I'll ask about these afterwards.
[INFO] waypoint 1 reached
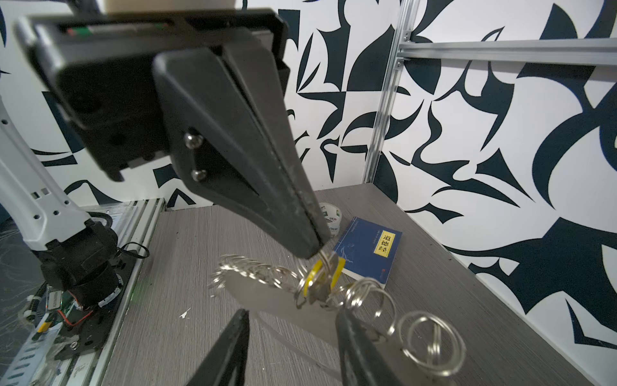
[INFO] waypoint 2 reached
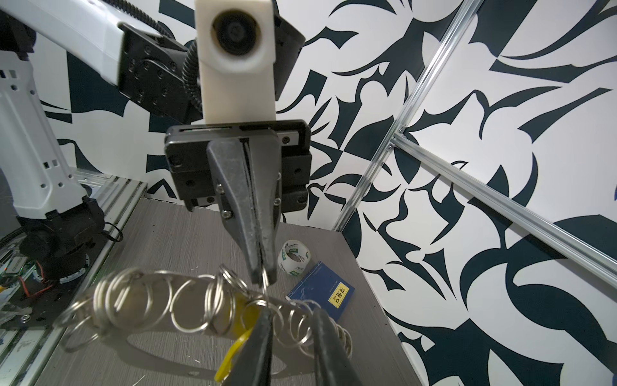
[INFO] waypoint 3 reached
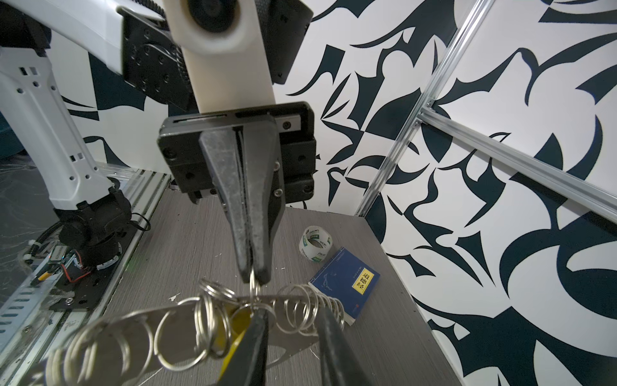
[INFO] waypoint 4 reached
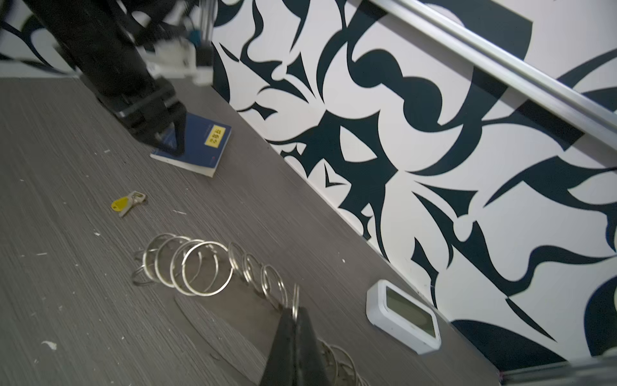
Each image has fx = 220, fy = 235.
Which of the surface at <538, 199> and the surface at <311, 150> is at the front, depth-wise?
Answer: surface at <538, 199>
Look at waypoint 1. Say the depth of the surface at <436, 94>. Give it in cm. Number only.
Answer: 56.2
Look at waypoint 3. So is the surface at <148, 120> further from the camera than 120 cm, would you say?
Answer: No
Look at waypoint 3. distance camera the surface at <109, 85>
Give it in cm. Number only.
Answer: 53.9
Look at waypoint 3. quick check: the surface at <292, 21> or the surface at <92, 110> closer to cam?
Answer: surface at <292, 21>
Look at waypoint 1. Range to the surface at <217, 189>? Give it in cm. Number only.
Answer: 10.6
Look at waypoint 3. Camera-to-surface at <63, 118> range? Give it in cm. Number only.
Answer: 29.9
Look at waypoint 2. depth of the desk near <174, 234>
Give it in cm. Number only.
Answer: 56.5
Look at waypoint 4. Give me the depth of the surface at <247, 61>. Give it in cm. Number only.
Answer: 66.2
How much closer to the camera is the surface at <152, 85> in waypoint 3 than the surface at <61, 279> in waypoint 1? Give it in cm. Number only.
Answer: 11.0
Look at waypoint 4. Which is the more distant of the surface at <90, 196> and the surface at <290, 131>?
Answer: surface at <290, 131>
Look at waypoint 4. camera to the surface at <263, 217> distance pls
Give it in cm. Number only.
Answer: 48.0
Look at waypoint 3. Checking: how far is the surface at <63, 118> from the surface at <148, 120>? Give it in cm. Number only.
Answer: 32.5
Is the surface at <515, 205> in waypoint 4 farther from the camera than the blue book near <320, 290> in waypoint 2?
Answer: No
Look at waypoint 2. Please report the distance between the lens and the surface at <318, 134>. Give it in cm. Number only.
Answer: 72.2
